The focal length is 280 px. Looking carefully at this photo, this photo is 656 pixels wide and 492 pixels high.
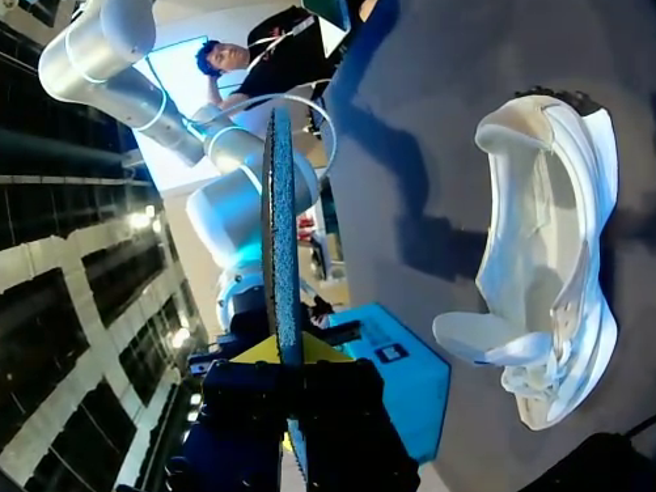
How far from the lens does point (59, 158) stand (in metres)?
2.744

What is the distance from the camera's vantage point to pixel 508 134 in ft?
0.391

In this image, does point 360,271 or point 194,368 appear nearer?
point 194,368

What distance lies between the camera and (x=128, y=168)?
467.2 cm

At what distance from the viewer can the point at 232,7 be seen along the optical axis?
1.578 m

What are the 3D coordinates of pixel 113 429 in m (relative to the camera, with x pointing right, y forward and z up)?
(-3.302, 2.703, -3.135)

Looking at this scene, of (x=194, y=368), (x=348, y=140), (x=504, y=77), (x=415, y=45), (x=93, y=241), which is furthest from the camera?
(x=93, y=241)

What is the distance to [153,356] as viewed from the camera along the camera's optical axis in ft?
15.010

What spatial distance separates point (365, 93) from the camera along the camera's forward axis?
0.518m

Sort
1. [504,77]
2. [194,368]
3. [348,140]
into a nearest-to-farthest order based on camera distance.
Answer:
[194,368], [504,77], [348,140]

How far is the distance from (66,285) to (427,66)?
189.11 inches

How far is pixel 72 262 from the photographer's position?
2.963m

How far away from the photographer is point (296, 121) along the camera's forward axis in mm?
1908

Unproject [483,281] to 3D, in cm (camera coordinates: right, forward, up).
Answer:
(11.1, 17.3, -2.7)

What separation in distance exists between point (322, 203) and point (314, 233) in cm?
21.6

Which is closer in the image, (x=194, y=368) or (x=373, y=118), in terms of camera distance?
(x=194, y=368)

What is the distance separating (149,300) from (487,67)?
6206mm

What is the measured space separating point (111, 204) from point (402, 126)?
5.667 meters

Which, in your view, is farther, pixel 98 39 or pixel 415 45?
pixel 415 45

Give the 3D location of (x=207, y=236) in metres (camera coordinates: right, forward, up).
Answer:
(-0.149, 0.322, 0.011)

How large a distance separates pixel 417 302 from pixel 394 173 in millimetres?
256

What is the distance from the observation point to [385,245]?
63.5 cm

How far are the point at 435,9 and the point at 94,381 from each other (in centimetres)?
514.7
